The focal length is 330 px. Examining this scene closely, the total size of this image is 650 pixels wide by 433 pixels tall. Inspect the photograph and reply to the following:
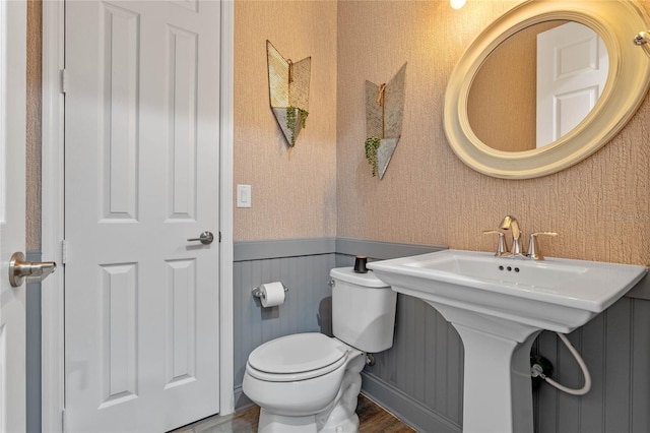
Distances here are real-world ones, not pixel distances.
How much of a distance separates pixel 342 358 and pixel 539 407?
29.0 inches

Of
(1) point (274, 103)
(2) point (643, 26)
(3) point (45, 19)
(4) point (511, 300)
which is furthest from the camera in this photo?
(1) point (274, 103)

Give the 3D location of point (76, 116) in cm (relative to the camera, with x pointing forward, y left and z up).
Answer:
(129, 99, 40)

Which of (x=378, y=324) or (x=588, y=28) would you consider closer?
(x=588, y=28)

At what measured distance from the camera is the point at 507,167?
4.01 ft

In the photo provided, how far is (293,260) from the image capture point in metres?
1.87

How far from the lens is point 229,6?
1633 millimetres

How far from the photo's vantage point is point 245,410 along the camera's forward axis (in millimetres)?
1679

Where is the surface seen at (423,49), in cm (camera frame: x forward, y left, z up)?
(153, -46, 79)

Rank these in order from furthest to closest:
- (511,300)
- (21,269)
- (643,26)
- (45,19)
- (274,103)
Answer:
(274,103), (45,19), (643,26), (511,300), (21,269)

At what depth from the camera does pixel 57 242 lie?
1257 mm

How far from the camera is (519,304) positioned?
772mm

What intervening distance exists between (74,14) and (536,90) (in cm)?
179

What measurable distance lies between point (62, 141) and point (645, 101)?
1977mm

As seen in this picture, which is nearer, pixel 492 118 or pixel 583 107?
pixel 583 107

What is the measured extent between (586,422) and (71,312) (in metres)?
1.87

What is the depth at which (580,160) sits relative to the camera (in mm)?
1053

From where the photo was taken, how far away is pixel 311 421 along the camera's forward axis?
1.41 m

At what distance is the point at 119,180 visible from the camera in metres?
1.38

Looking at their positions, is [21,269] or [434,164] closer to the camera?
[21,269]

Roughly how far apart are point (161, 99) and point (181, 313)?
990mm

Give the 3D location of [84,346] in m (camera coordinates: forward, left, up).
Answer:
(1.32, 0.97, -0.52)

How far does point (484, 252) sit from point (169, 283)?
4.50ft
